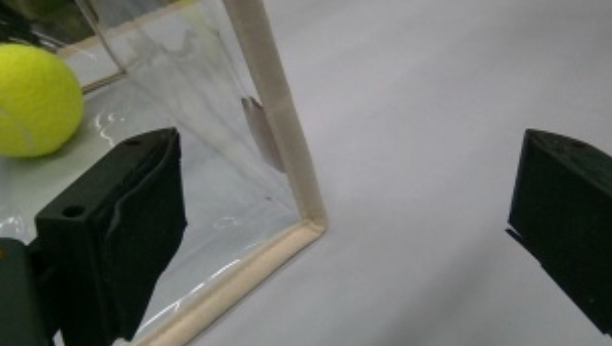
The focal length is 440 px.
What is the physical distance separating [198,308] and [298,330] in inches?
1.60

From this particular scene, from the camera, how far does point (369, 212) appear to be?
0.191 meters

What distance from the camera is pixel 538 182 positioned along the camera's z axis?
8.8 centimetres

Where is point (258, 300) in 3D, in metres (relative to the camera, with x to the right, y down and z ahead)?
(-0.018, 0.048, 0.168)

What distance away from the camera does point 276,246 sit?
18.3cm

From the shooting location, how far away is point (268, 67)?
143 mm

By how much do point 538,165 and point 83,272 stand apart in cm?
8.7

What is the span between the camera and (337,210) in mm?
195

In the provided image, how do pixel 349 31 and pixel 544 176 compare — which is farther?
pixel 349 31

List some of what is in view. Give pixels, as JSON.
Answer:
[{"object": "clear wall", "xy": [15, 99]}]

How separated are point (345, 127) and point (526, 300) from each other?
12.7 cm

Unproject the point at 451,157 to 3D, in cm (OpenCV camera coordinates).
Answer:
(7.0, -0.7, 20.6)

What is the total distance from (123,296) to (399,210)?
13.2 centimetres

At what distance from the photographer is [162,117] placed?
0.287 m

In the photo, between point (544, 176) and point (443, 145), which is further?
point (443, 145)

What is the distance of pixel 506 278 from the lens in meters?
0.155

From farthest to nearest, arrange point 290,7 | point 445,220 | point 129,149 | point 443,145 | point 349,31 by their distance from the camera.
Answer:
point 290,7
point 349,31
point 443,145
point 445,220
point 129,149

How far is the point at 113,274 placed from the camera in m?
0.075
